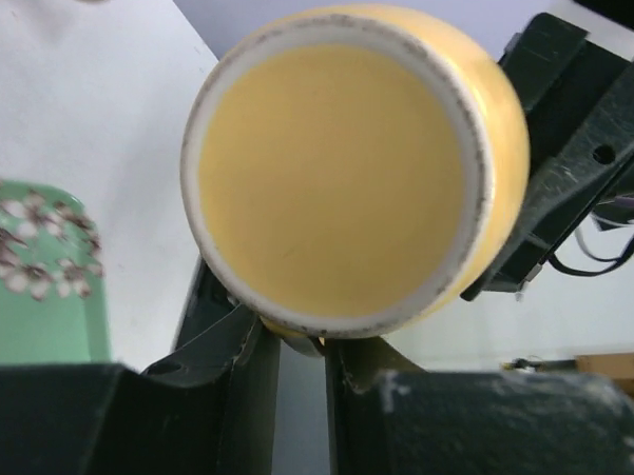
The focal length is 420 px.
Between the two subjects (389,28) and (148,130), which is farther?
(148,130)

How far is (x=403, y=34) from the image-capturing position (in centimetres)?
6.7

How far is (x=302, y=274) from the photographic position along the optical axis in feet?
0.253

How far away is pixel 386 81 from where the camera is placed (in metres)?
0.069

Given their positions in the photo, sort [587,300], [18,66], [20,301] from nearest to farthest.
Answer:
1. [20,301]
2. [18,66]
3. [587,300]

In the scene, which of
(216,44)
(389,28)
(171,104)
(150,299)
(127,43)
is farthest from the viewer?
(216,44)

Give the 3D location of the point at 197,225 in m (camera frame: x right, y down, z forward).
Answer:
(-0.023, -0.002, 0.079)

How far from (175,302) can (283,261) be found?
41.7cm

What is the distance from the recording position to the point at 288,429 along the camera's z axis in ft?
1.932

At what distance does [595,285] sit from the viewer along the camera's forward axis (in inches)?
67.05

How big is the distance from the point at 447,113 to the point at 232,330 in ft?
0.213

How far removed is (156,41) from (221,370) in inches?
21.56

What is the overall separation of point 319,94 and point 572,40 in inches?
5.67

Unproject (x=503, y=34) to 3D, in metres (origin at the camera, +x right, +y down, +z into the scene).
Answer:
(0.275, -0.299, 0.608)

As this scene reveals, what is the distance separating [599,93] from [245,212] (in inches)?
6.31

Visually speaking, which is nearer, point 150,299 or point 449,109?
point 449,109

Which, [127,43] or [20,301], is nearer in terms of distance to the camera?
[20,301]

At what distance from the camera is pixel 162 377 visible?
0.065 metres

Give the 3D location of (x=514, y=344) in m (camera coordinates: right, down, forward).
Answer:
(0.855, 0.466, 1.784)

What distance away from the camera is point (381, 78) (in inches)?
2.71

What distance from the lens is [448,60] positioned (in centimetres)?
6.6

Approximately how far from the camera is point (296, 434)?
599 millimetres

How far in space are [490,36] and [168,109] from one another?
1.551ft
